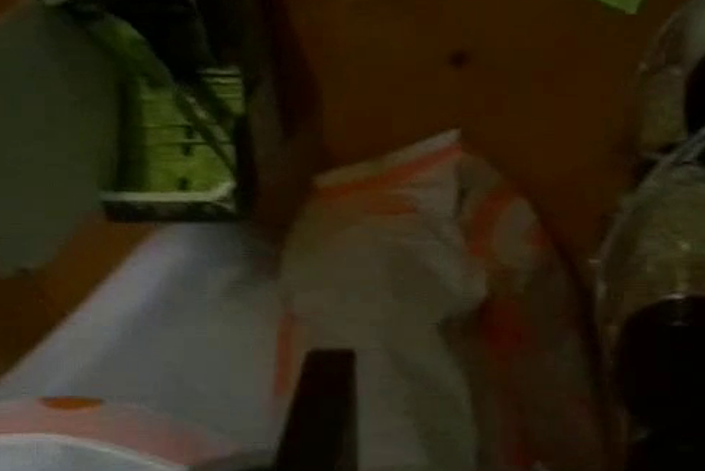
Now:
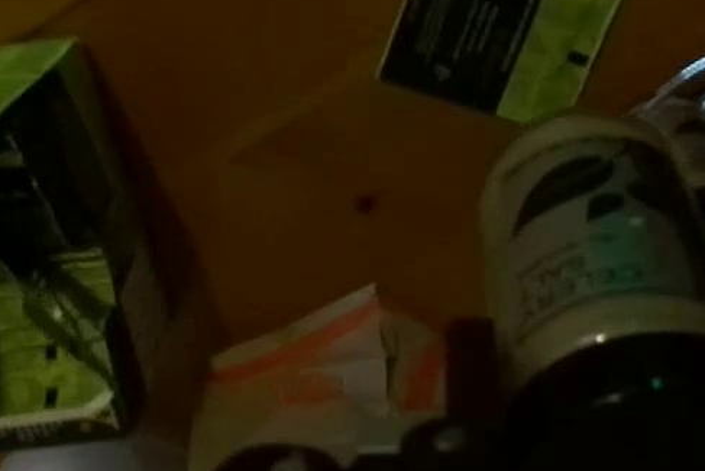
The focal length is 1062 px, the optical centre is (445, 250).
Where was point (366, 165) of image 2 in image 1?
[463, 25]
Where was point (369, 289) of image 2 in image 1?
[454, 133]
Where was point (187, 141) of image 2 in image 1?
out of view
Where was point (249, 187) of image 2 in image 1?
[363, 33]
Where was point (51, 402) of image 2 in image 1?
[184, 187]
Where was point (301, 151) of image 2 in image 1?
[409, 6]
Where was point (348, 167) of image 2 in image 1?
[447, 24]
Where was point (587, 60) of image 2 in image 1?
out of view
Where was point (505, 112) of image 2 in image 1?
out of view
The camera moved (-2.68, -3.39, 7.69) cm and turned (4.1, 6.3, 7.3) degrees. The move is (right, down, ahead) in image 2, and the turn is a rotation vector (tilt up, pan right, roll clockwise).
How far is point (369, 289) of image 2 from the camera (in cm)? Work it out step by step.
Same point in image 1: (454, 133)
Lens distortion: small
With the camera's turn undone = (454, 133) rotated by (-4.1, -6.3, -7.3) degrees = (327, 216)
Shift in y = 216 − 289 = -73 px
Pixels from centre = 216 − 250 = -34 px
Depth = (focal length × move down − pixels from centre × move ahead) / shift = (1062 × (-3.39) − (-34) × 7.69) / (-73) = (-3600.18 − (-261.46)) / (-73) = -3338.72 / (-73) = 45.7 cm
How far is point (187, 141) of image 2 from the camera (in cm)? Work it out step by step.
Same point in image 1: out of view, so can't triangulate
Depth by eye ≈ 43.3 cm
